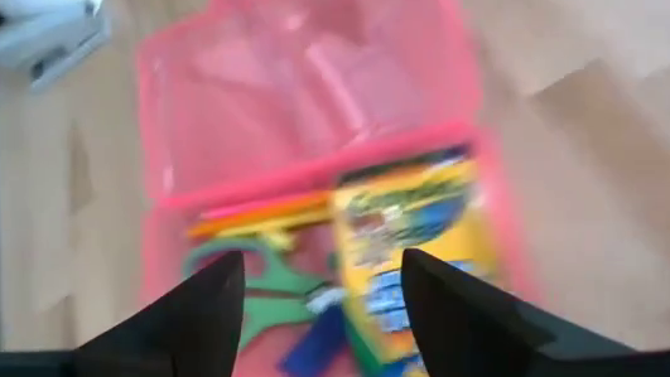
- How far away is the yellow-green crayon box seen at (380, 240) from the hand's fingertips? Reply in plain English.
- Around 9.5 cm, I'd say.
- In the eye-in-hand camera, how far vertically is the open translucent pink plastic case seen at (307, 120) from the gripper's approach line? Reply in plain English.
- Move 0.6 cm up.
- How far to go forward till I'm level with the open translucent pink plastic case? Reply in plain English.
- It's 18.0 cm.
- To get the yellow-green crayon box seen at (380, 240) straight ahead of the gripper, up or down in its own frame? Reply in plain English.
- You'd move down.
